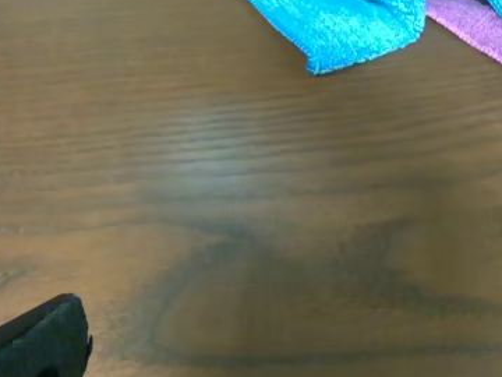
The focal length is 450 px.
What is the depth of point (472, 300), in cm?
19.2
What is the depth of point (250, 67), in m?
0.239
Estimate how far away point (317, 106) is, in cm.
23.1
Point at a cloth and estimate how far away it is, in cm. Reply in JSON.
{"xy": [462, 13], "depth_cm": 26.4}
